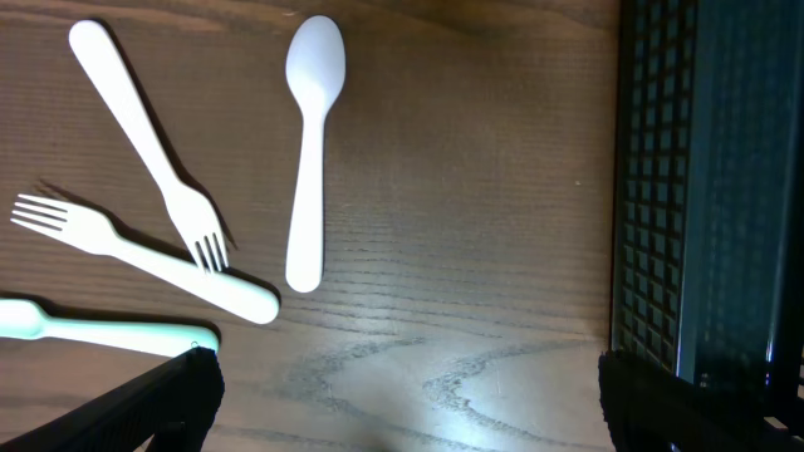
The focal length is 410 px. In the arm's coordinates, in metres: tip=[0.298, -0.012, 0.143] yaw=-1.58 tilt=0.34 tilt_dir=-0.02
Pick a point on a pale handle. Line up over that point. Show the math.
Pale handle: pixel (96, 52)
Where the gripper would land: (402, 252)
Gap right in the image ~ -0.174 m
Gap up in the image ~ 0.113 m
Image right, in the arm's axes = (cos(yaw), sin(yaw)) = (cos(-1.58), sin(-1.58)) = (-0.009, -1.000)
Image up, in the arm's axes = (-sin(yaw), cos(yaw)) = (1.000, -0.009)
Move = gap right * image right + gap up * image up = -0.174 * (-0.009, -1.000) + 0.113 * (1.000, -0.009) = (0.115, 0.173) m
Target = tip + move = (0.298, -0.012) + (0.115, 0.173) = (0.413, 0.161) m
Distance to move = sqrt(0.115**2 + 0.173**2) = 0.208 m
Lined up before the move (within 0.02 m)? 0.208 >= 0.02, so no
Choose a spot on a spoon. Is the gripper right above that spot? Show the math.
Spoon: pixel (166, 339)
Where the gripper would land: (402, 252)
Gap right in the image ~ -0.146 m
Gap up in the image ~ -0.057 m
Image right, in the arm's axes = (cos(yaw), sin(yaw)) = (cos(-1.58), sin(-1.58)) = (-0.009, -1.000)
Image up, in the arm's axes = (-sin(yaw), cos(yaw)) = (1.000, -0.009)
Move = gap right * image right + gap up * image up = -0.146 * (-0.009, -1.000) + (-0.057) * (1.000, -0.009) = (-0.056, 0.147) m
Target = tip + move = (0.298, -0.012) + (-0.056, 0.147) = (0.242, 0.135) m
Distance to move = sqrt((-0.056)**2 + 0.147**2) = 0.157 m
Lined up (within 0.02 m)? 0.157 >= 0.02, so no
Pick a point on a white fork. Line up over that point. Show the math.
White fork: pixel (191, 211)
Where the gripper would land: (402, 252)
Gap right in the image ~ -0.125 m
Gap up in the image ~ 0.024 m
Image right, in the arm's axes = (cos(yaw), sin(yaw)) = (cos(-1.58), sin(-1.58)) = (-0.009, -1.000)
Image up, in the arm's axes = (-sin(yaw), cos(yaw)) = (1.000, -0.009)
Move = gap right * image right + gap up * image up = -0.125 * (-0.009, -1.000) + 0.024 * (1.000, -0.009) = (0.025, 0.125) m
Target = tip + move = (0.298, -0.012) + (0.025, 0.125) = (0.323, 0.113) m
Distance to move = sqrt(0.025**2 + 0.125**2) = 0.127 m
Lined up before the move (within 0.02 m)? 0.127 >= 0.02, so no
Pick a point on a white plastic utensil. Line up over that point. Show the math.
White plastic utensil: pixel (79, 226)
Where the gripper would land: (402, 252)
Gap right in the image ~ -0.195 m
Gap up in the image ~ 0.013 m
Image right, in the arm's axes = (cos(yaw), sin(yaw)) = (cos(-1.58), sin(-1.58)) = (-0.009, -1.000)
Image up, in the arm's axes = (-sin(yaw), cos(yaw)) = (1.000, -0.009)
Move = gap right * image right + gap up * image up = -0.195 * (-0.009, -1.000) + 0.013 * (1.000, -0.009) = (0.015, 0.195) m
Target = tip + move = (0.298, -0.012) + (0.015, 0.195) = (0.313, 0.183) m
Distance to move = sqrt(0.015**2 + 0.195**2) = 0.196 m
Lined up before the move (within 0.02 m)? 0.196 >= 0.02, so no
